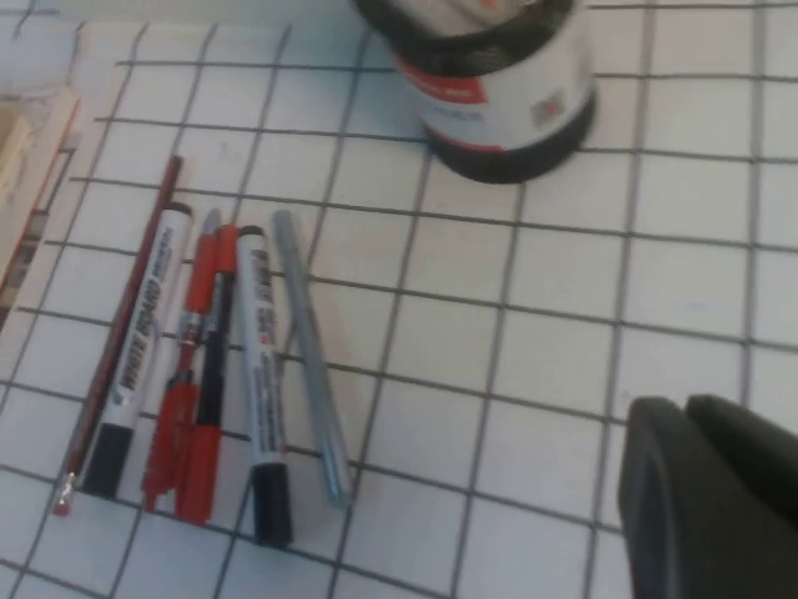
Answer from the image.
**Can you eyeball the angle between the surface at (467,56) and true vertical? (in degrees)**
7 deg

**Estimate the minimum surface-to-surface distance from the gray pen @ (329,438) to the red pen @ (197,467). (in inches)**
0.7 inches

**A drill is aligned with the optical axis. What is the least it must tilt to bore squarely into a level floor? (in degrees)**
27 deg

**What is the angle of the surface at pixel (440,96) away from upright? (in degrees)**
0 deg

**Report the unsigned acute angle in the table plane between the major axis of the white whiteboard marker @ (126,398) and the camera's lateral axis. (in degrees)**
82 deg

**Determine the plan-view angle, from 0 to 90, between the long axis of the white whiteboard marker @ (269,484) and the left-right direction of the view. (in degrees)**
81 deg

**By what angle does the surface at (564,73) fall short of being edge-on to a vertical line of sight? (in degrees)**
3 deg

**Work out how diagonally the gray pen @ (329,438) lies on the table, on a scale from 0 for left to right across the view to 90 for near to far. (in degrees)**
75 deg

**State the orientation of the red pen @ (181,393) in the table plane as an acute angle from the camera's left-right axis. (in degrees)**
84 deg

